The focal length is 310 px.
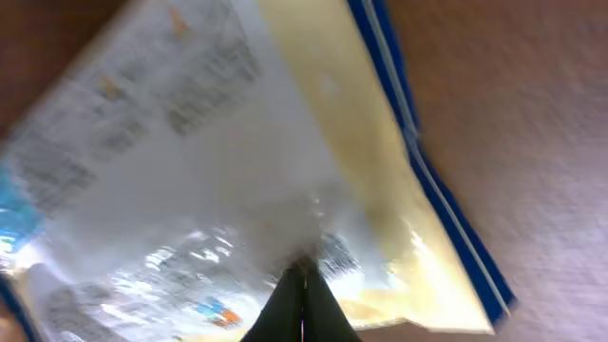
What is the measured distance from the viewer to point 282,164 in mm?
107

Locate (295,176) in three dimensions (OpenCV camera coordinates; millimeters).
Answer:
(-2, 2, 107)

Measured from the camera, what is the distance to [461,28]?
81 millimetres

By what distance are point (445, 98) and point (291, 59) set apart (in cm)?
4.8

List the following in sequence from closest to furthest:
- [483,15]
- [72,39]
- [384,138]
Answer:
[483,15] → [384,138] → [72,39]

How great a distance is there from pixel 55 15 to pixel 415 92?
143 mm

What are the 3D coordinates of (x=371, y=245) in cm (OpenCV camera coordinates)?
(2.5, 2.7, 11.1)

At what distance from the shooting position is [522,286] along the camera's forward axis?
103 mm

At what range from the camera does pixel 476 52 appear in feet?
0.27

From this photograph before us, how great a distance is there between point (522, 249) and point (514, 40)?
0.06m

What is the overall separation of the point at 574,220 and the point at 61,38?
197mm

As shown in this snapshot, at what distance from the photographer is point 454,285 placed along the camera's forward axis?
11.0cm

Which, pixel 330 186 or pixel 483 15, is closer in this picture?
pixel 483 15

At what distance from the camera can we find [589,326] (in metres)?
0.10

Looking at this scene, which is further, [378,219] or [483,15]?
[378,219]

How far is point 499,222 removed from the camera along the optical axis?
97mm

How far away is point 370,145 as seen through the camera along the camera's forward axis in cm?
10.1

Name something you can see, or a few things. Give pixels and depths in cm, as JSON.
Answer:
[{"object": "packet", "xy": [237, 142], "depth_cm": 10.8}]
